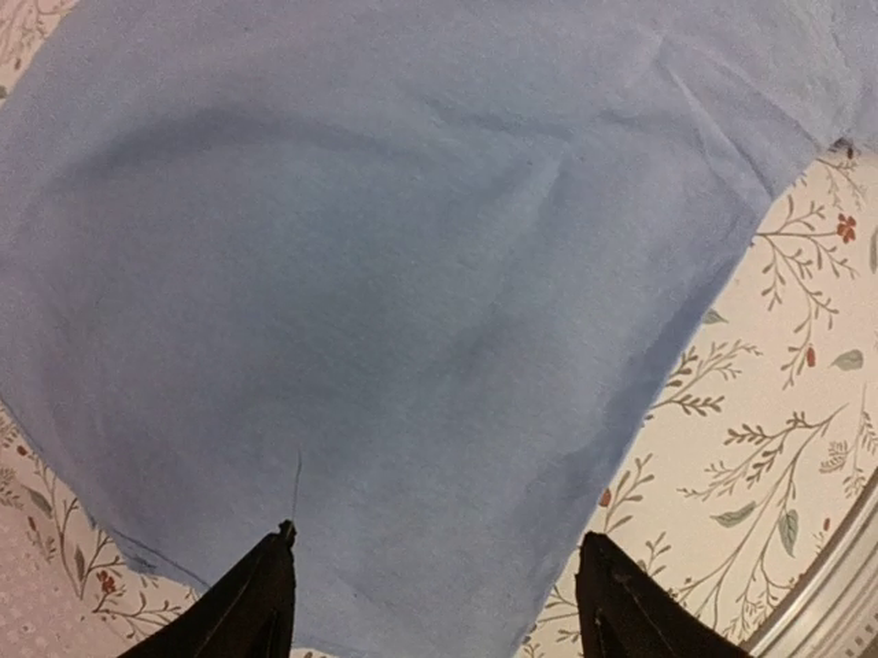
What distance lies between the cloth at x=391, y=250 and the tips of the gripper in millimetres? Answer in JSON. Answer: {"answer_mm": 131}
